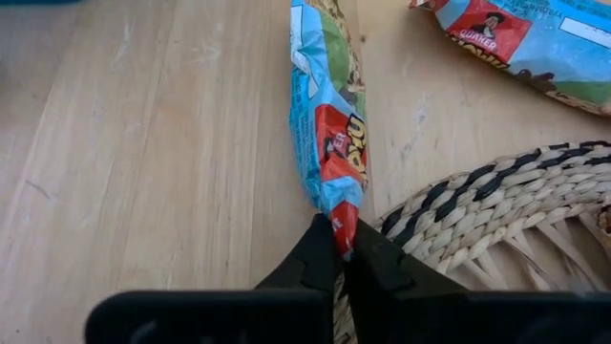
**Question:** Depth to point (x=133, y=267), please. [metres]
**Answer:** 0.107

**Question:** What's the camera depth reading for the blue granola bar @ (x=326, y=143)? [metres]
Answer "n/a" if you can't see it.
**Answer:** 0.096

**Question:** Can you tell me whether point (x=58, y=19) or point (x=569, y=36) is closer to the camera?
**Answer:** point (x=569, y=36)

